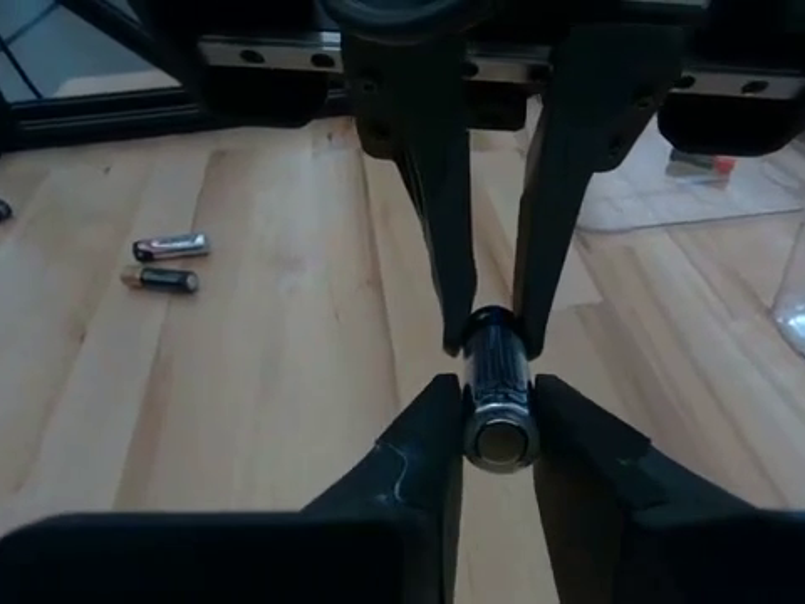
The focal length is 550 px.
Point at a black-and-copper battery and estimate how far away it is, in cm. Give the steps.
Pixel: (176, 245)
Edge pixels: (133, 251), (207, 242)
Apparent size = sqrt((207 - 133)^2 + (251 - 242)^2) = 75 px
Actual size: about 5.1 cm
Distance from the camera = focal length * actual size / apparent size = 550 * 5.1 / 75 = 37.4 cm
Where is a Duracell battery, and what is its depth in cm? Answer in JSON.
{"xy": [143, 277], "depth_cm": 35.8}
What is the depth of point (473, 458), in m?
0.09
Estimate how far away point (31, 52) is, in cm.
53.5
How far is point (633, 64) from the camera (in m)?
0.12
